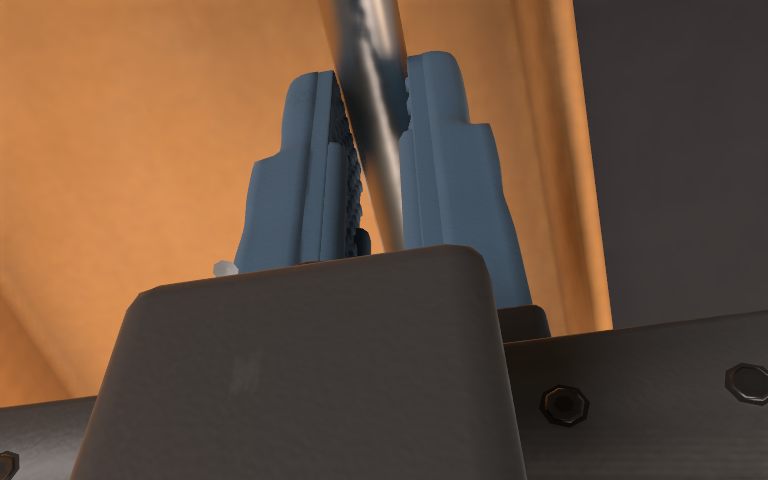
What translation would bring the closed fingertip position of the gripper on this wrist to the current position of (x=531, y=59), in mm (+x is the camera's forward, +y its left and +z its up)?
(51, -45, 26)

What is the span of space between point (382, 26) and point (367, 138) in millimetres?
27

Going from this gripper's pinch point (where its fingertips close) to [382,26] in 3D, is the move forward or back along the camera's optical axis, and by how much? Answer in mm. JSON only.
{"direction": "back", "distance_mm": 20}

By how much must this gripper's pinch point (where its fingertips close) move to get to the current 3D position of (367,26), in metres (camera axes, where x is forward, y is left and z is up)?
(-0.021, 0.003, 0.014)

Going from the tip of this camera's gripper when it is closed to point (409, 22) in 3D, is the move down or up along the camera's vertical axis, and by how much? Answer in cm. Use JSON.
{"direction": "up", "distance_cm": 4.6}

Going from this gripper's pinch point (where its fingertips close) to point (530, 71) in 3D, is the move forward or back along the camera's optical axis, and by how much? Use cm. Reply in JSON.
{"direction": "forward", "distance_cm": 6.2}

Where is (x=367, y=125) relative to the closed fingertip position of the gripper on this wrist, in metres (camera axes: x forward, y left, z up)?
(-0.005, 0.003, -0.003)

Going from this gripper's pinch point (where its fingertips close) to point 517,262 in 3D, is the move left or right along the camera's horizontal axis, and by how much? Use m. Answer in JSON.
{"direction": "right", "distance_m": 0.019}

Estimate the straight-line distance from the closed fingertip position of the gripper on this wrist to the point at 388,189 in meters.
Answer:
0.018

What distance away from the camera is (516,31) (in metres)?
0.230

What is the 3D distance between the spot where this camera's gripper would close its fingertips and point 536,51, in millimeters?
59

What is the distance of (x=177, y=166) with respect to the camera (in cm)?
26.4

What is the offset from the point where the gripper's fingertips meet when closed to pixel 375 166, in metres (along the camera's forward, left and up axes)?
(0.003, 0.001, -0.011)

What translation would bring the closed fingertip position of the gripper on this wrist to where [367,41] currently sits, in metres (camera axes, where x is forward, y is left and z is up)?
(-0.019, 0.003, 0.011)

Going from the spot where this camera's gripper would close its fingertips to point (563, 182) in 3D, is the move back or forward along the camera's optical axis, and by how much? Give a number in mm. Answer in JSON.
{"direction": "forward", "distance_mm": 37}

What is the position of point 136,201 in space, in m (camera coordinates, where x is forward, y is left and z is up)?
(0.272, 0.098, 0.015)

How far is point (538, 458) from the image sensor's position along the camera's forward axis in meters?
0.065

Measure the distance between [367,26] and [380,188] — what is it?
0.041m

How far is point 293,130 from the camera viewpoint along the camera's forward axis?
0.433 ft
